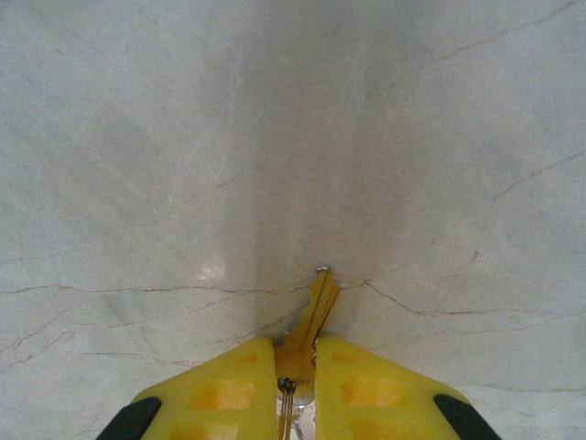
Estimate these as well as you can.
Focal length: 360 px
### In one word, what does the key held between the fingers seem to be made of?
Metal

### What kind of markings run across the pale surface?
Thin, brownish vein-like lines wander across it.

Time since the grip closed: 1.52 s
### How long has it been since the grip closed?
It has been 1.52 s since the grip closed.

### Estimate the real-world distance between the spot at 314,307 and the surface at 478,96. (in meters)
0.055

### How far away from the viewer does the spot at 314,307 sit in meters?
0.085

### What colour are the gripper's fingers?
Bright yellow

